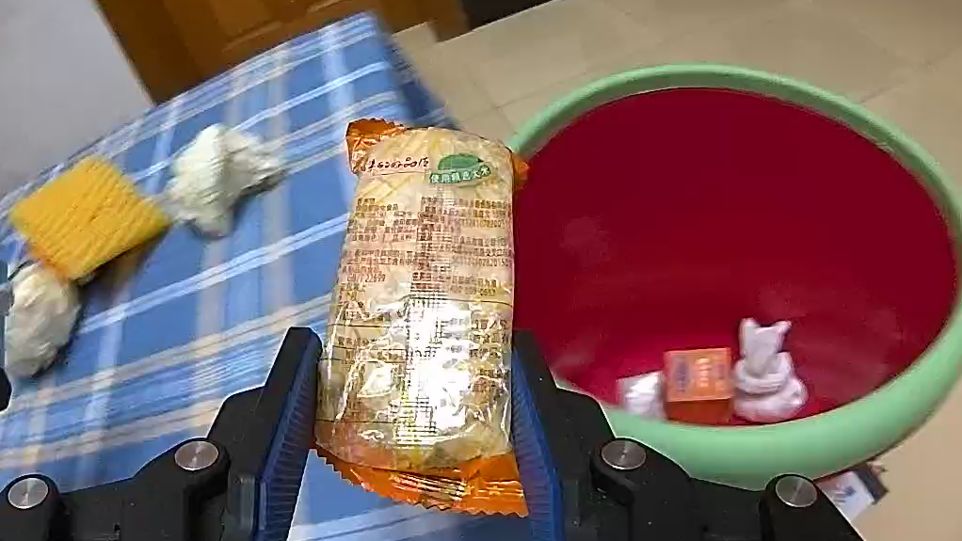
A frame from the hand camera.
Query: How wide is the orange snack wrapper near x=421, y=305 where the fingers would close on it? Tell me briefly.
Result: Roughly 3.8 cm.
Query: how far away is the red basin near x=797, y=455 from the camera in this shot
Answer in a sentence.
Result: The camera is 12.9 cm from the red basin near x=797, y=455.
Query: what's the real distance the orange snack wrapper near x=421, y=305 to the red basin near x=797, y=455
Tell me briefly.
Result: Just about 12.2 cm.
